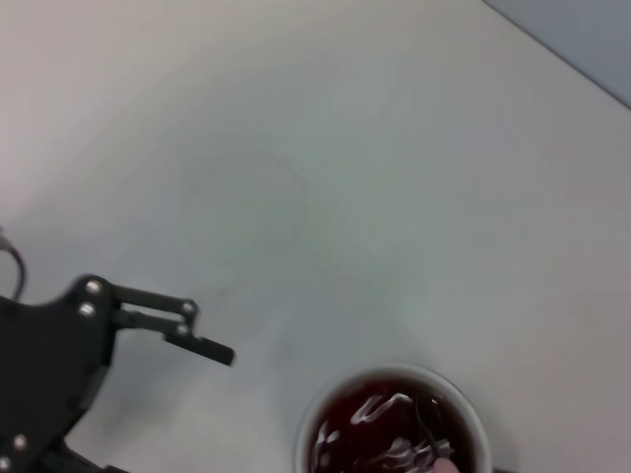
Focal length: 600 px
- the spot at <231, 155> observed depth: 16.0 inches
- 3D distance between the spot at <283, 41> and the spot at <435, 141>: 5.4 inches
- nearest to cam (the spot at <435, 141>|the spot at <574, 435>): the spot at <574, 435>
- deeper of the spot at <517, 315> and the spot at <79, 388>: the spot at <517, 315>
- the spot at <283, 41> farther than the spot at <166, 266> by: 2.4 inches
